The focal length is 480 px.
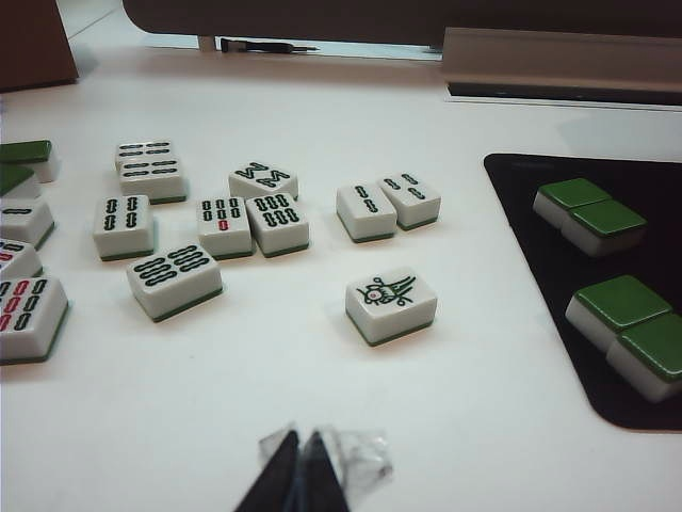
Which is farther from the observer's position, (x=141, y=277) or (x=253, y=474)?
(x=141, y=277)

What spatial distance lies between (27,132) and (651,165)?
583 millimetres

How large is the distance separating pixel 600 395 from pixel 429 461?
98 mm

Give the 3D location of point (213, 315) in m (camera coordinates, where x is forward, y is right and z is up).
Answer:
(0.279, -0.079, -0.033)

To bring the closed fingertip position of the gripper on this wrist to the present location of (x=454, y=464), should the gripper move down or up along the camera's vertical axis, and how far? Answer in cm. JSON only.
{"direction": "down", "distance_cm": 5.4}

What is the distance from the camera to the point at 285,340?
26.6 cm

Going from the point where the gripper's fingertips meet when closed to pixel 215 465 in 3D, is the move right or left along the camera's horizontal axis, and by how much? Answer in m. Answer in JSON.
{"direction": "left", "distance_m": 0.048}

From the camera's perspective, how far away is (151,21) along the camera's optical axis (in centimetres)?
65.3

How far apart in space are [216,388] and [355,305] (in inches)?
3.29

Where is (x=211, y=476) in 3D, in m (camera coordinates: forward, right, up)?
(0.206, -0.059, -0.093)

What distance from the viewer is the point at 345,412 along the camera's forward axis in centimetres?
23.3

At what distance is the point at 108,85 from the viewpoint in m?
0.56

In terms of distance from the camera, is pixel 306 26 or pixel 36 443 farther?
pixel 306 26

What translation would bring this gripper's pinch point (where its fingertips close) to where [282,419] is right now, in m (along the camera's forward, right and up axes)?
(0.133, -0.022, -0.038)

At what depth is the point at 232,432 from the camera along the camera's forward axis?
0.727 feet

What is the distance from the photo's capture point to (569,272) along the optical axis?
0.32m

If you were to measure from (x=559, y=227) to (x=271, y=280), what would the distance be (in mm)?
212

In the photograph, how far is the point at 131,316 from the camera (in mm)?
275

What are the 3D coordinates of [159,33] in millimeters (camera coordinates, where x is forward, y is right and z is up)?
(663, -260, 305)

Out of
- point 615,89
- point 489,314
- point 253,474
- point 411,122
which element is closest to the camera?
point 253,474

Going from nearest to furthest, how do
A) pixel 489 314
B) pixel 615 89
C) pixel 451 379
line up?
pixel 451 379
pixel 489 314
pixel 615 89

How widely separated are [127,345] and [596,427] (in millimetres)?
240

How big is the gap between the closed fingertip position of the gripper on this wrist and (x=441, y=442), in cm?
14.6

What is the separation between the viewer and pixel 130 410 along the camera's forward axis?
22.8 cm

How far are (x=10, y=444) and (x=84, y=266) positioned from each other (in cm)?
12.3

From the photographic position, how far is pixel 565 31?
0.64 meters
